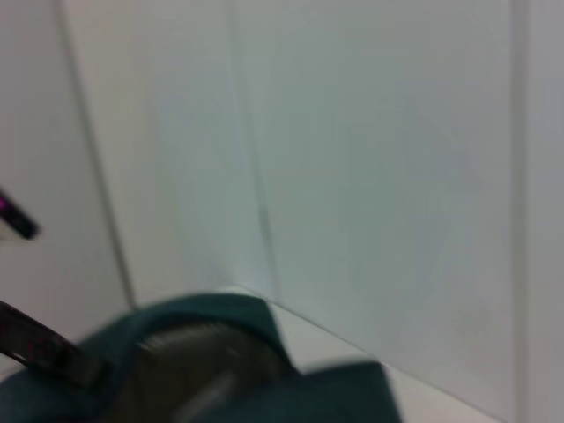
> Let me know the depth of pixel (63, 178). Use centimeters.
Roughly 131.7 centimeters.
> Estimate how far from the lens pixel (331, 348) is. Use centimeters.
Roughly 63.0 centimeters.
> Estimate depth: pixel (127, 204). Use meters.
Roughly 1.196 meters.
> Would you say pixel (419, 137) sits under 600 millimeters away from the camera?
Yes.
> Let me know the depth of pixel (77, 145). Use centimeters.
Roughly 131.2 centimeters.
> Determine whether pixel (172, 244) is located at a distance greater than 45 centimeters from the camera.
Yes.
